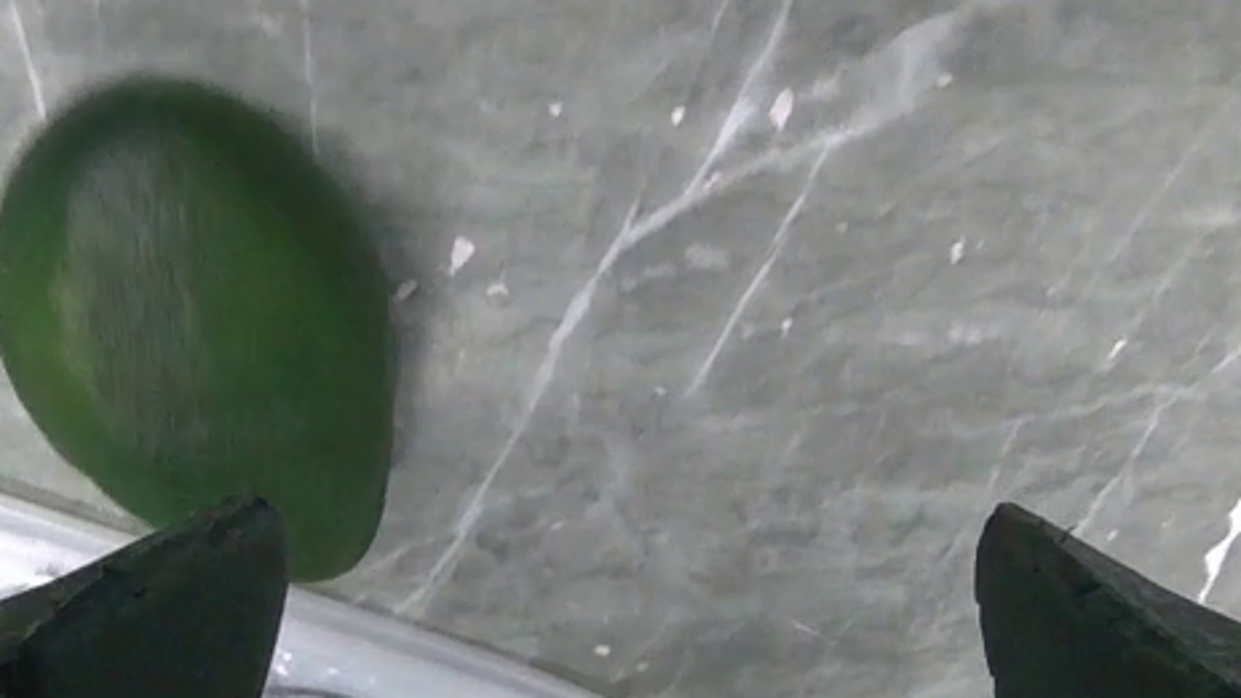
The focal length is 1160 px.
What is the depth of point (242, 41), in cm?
20.1
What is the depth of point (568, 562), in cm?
25.8
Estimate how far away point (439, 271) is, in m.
0.224
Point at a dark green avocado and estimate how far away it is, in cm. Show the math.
Pixel: (191, 295)
Edge pixels: (134, 511), (279, 120)
Span in the image = sqrt((279 - 134)^2 + (511 - 120)^2) = 417 px
Physical span: about 7.6 cm
Distance = focal length * physical span / span in the image = 1160 * 7.6 / 417 = 21.1 cm
